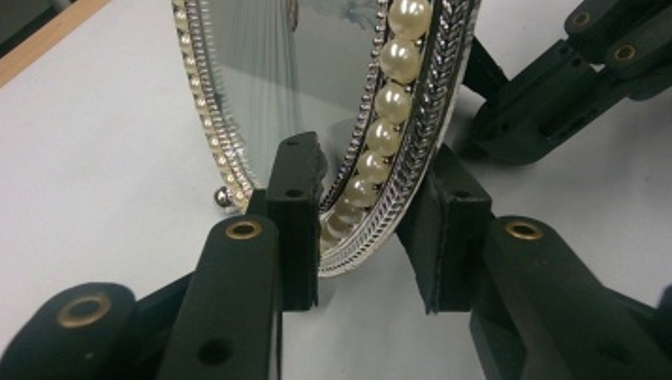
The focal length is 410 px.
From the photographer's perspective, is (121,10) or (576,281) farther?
(121,10)

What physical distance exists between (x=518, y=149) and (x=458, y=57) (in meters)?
0.082

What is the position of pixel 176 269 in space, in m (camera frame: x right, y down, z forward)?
(-0.066, 0.033, 0.168)

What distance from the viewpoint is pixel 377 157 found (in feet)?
0.270

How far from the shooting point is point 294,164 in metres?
0.090

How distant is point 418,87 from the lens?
0.241ft

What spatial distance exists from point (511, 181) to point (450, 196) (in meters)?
0.101

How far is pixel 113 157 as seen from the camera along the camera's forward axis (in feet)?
0.719

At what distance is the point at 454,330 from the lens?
0.132 meters

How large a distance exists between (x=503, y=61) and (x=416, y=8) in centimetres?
15.3

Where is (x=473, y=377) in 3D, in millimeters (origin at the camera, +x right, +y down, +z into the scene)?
(41, 56, 123)

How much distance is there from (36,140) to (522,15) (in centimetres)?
29.0

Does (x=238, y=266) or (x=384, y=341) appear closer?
(x=238, y=266)

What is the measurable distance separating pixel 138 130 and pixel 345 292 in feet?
0.516

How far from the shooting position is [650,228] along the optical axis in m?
0.138

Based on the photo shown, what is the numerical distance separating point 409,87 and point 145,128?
0.195m

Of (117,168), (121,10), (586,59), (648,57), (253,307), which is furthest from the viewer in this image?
(121,10)

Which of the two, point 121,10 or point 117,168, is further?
point 121,10

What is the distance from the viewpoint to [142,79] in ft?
0.852

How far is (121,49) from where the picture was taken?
0.954ft

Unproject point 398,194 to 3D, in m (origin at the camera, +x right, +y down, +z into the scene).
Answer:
(0.012, 0.001, 0.082)

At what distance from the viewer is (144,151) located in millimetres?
217

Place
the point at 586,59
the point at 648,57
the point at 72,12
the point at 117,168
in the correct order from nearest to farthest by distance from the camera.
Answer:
the point at 648,57 → the point at 586,59 → the point at 117,168 → the point at 72,12
